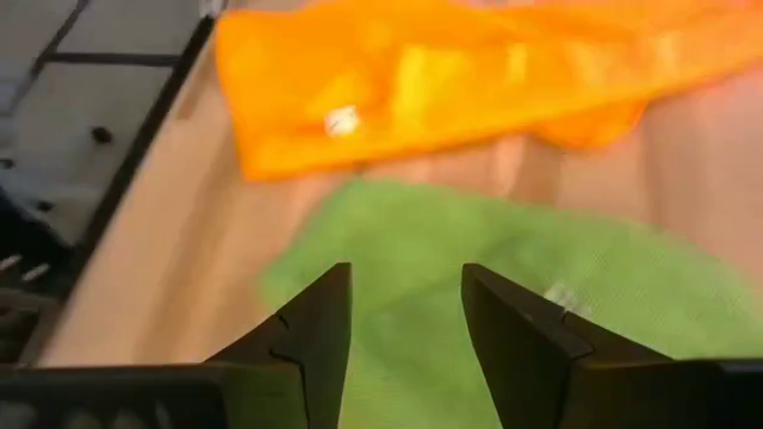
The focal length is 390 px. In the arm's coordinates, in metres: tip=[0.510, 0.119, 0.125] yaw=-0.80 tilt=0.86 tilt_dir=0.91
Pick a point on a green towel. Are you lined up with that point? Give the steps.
Green towel: at (652, 290)
Going straight down, the gripper lands at: (433, 351)
Gap right in the picture ≈ 0.127 m
Gap up in the picture ≈ 0.030 m
Picture right, in the arm's axes = (cos(yaw), sin(yaw)) = (cos(-0.80), sin(-0.80)) = (0.697, -0.717)
Picture up, in the arm's axes = (-sin(yaw), cos(yaw)) = (0.717, 0.697)
Move = gap right * picture right + gap up * picture up = 0.127 * (0.697, -0.717) + 0.030 * (0.717, 0.697) = (0.110, -0.070) m
Target = tip + move = (0.510, 0.119) + (0.110, -0.070) = (0.620, 0.049) m
Distance to move = sqrt(0.110^2 + (-0.070)^2) = 0.130 m
Lined up (within 0.02 m)? 0.130 >= 0.02, so no
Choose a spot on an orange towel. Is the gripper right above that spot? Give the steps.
Orange towel: at (451, 73)
Going straight down, the gripper lands at: (433, 351)
Gap right in the picture ≈ 0.027 m
Gap up in the picture ≈ 0.197 m
Picture right, in the arm's axes = (cos(yaw), sin(yaw)) = (cos(-0.80), sin(-0.80)) = (0.697, -0.717)
Picture up, in the arm's axes = (-sin(yaw), cos(yaw)) = (0.717, 0.697)
Move = gap right * picture right + gap up * picture up = 0.027 * (0.697, -0.717) + 0.197 * (0.717, 0.697) = (0.160, 0.118) m
Target = tip + move = (0.510, 0.119) + (0.160, 0.118) = (0.670, 0.237) m
Distance to move = sqrt(0.160^2 + 0.118^2) = 0.199 m
Lined up (within 0.02 m)? 0.199 >= 0.02, so no
